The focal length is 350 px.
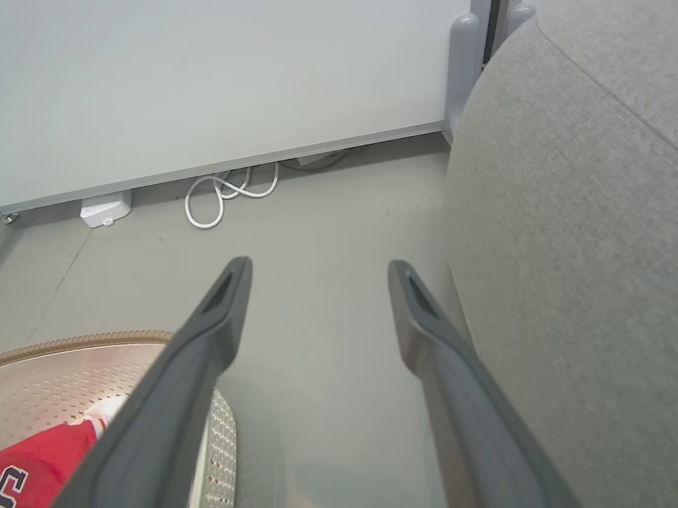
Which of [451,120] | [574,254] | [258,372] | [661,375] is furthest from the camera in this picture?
[451,120]

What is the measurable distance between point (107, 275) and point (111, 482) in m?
0.670

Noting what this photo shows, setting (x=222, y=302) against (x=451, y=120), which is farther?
(x=451, y=120)

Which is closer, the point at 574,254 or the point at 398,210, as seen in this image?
the point at 574,254

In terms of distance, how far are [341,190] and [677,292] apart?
0.557 m

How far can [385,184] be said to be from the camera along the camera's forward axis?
643 millimetres

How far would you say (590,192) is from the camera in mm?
156

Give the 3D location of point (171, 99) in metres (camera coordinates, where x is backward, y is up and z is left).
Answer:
(-0.529, 0.246, 0.267)

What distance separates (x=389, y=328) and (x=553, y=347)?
298 millimetres

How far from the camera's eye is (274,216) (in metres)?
0.631

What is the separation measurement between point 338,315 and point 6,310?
24.05 inches

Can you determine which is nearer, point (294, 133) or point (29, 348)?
point (29, 348)

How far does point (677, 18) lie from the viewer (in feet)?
0.539

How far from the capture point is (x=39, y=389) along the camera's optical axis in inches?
14.30

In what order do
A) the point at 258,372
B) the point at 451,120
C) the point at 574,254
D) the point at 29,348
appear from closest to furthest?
the point at 574,254, the point at 29,348, the point at 258,372, the point at 451,120

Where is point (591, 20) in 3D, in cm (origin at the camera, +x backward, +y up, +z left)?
(-19.6, 13.5, -14.6)

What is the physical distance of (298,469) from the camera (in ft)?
1.227

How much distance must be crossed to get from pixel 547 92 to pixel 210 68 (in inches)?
18.58

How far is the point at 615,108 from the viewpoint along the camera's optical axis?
0.156 m

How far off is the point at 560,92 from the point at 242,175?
621mm

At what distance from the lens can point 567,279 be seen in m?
0.164

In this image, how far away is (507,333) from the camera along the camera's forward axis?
226 mm

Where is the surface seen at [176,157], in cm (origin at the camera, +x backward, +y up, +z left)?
(-61.1, 17.6, 29.7)
